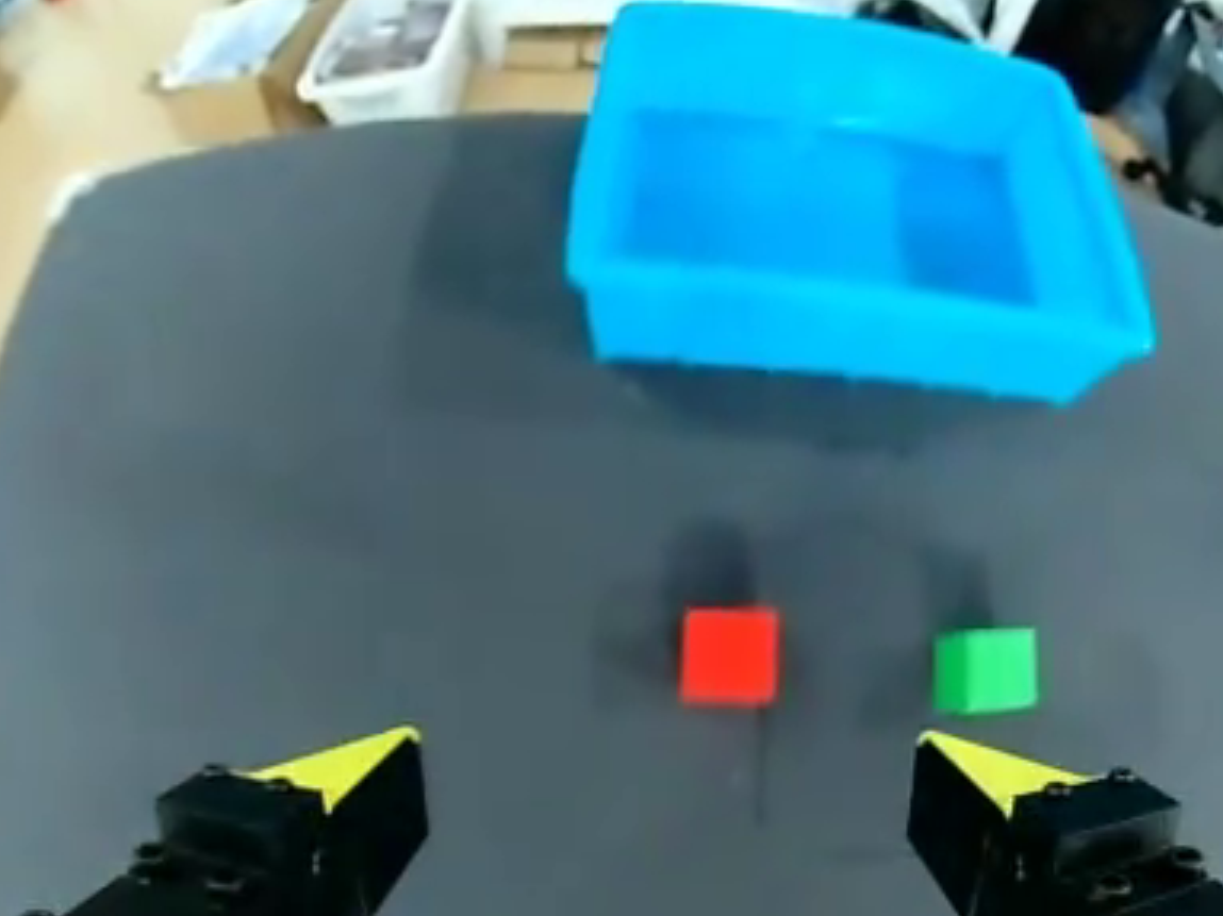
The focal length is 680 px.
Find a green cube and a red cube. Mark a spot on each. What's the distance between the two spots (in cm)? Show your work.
Green cube: at (988, 665), depth ≈ 21.9 cm
Red cube: at (732, 652), depth ≈ 21.8 cm
Gap across the image ≈ 9.5 cm
Depth gap = 21.9 − 21.8 = 0.1 cm
Total distance = √(gap across the image² + depth gap²) = √(9.5² + 0.1²) = 9.5 cm
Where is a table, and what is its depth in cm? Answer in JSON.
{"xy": [260, 448], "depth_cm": 26.3}
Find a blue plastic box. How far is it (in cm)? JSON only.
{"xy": [831, 323], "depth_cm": 23.4}
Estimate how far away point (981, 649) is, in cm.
22.0
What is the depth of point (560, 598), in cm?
25.0
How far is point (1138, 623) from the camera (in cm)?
25.2
